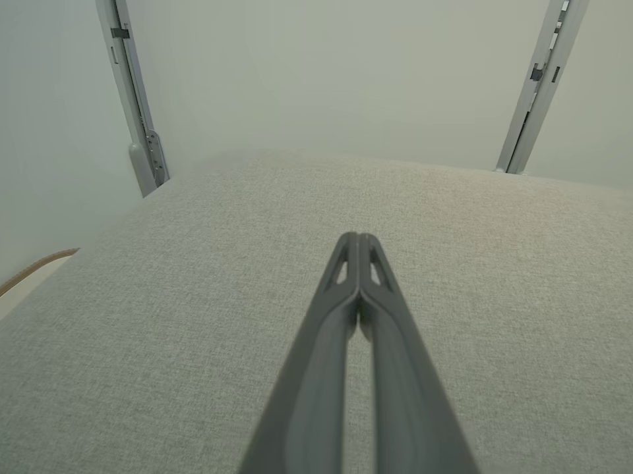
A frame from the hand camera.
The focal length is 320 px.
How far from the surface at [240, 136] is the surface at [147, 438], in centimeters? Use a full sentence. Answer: Measured point to point, the surface at [147, 438] and the surface at [240, 136] are 84.2 centimeters apart.
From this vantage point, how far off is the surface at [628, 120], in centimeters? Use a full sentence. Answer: From the viewpoint of this photo, the surface at [628, 120] is 69.2 centimeters away.
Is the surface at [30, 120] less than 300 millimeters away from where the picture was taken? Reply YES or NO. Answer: NO
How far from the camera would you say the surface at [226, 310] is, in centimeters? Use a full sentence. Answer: The distance between the lens and the surface at [226, 310] is 25.8 centimeters.
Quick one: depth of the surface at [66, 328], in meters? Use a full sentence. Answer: The range from the camera to the surface at [66, 328] is 0.254 meters.
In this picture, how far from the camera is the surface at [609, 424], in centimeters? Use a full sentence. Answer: The surface at [609, 424] appears at a camera distance of 18.5 centimeters.
